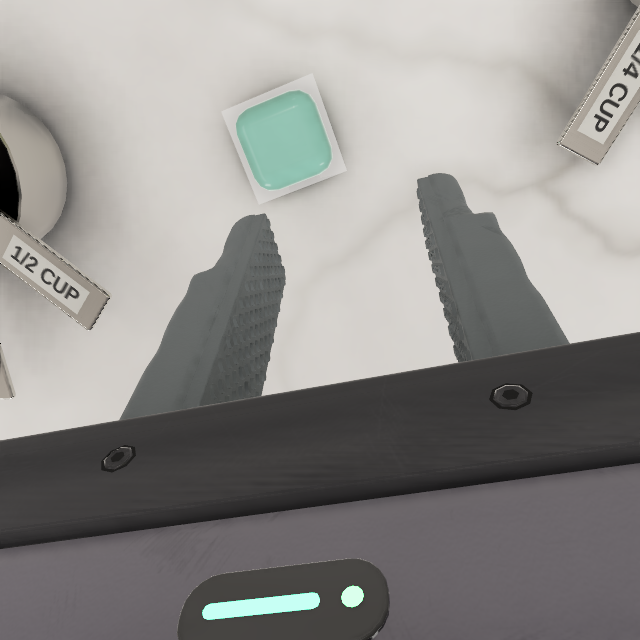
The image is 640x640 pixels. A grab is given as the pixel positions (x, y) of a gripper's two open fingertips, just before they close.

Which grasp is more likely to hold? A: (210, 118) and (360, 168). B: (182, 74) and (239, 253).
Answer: A

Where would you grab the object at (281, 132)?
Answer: [[220, 168], [354, 113]]

